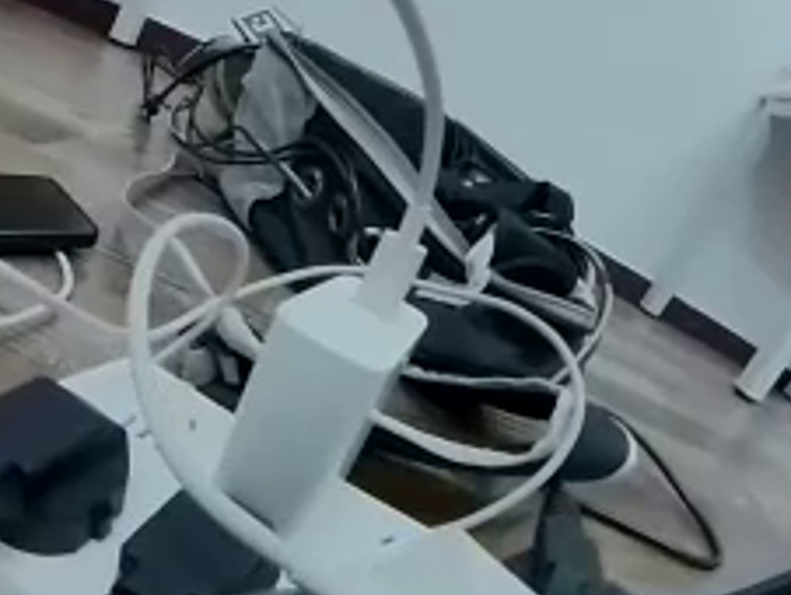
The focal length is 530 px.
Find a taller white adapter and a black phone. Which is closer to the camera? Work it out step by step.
Taller white adapter: pixel (334, 358), depth ≈ 11.0 cm
Black phone: pixel (15, 215), depth ≈ 22.4 cm
Compare the depths: 11.0 < 22.4
Closer to the camera: taller white adapter
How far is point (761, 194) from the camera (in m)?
1.52
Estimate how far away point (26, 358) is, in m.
0.17
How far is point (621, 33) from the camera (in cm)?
127.9
